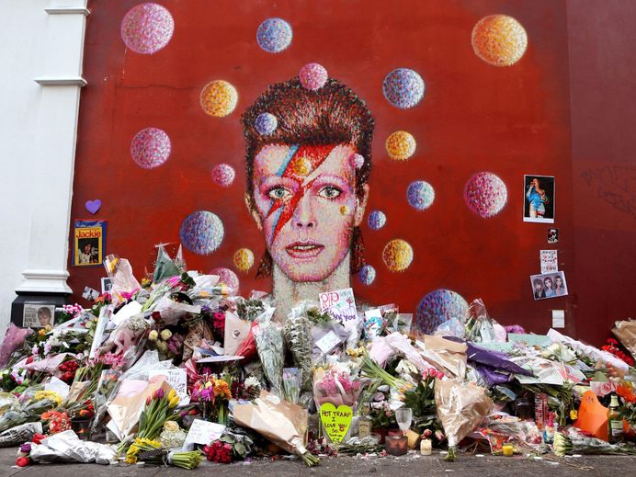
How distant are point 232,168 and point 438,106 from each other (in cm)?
275

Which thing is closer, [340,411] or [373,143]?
[340,411]

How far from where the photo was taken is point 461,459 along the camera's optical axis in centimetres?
428

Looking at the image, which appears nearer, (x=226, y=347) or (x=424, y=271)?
(x=226, y=347)

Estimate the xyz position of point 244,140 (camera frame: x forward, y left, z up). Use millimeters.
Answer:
(7375, 934, 1257)

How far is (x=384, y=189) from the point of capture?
23.9 feet

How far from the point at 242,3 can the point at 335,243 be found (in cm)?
339

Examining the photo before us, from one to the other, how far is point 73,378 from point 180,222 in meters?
2.55

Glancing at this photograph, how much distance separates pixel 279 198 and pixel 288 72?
1.65 metres

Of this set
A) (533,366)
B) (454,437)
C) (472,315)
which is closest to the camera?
(454,437)

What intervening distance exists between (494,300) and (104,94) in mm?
5684

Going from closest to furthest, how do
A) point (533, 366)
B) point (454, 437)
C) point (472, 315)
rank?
point (454, 437), point (533, 366), point (472, 315)

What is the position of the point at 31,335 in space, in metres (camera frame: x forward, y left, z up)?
(6.44, 3.19, -1.07)

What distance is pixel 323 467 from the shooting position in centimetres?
410

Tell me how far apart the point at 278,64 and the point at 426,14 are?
205 centimetres

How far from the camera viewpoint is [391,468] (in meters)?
4.08

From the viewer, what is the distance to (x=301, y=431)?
4.34m

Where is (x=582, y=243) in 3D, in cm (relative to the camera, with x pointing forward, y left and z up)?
(719, -331, -6)

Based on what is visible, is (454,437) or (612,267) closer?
(454,437)

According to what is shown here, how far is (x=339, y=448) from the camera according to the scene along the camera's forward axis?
175 inches

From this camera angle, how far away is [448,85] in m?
7.39

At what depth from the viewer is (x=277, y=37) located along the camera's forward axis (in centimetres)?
752

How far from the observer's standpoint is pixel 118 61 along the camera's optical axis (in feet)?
24.9
